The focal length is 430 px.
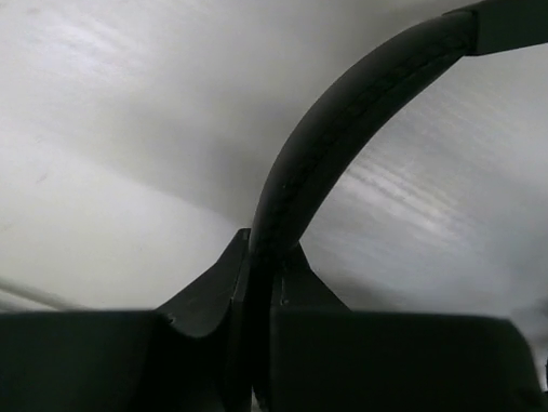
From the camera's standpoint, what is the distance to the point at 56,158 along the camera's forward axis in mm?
143

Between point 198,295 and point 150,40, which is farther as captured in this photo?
point 150,40

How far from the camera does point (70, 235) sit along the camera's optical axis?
0.162 meters

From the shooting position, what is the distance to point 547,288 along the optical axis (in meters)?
0.168

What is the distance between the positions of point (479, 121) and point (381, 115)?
53mm

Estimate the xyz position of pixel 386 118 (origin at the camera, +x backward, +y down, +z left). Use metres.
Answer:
(-0.096, -0.020, -0.026)

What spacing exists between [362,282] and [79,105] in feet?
0.395

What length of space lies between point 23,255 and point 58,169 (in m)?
0.047

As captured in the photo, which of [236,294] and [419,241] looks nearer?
[236,294]

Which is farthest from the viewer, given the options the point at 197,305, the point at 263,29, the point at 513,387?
the point at 263,29

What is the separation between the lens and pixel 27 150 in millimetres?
142

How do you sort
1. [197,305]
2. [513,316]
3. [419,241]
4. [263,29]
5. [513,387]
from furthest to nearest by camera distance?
[513,316]
[419,241]
[263,29]
[197,305]
[513,387]

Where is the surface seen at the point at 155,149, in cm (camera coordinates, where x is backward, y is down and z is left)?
(-14.0, -1.8, 3.9)

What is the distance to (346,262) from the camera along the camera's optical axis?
16.4cm

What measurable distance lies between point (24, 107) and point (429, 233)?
0.143 m

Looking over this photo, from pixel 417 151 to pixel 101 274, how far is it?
0.130 m

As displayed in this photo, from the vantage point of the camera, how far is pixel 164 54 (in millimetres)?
122

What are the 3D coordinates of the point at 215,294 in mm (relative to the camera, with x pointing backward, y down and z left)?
(-88, 18, 12)

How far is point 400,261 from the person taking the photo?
0.534 feet

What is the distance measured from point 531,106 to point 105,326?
136mm

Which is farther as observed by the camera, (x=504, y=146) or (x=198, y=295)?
(x=504, y=146)

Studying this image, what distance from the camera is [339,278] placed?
0.555 feet

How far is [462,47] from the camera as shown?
92 millimetres
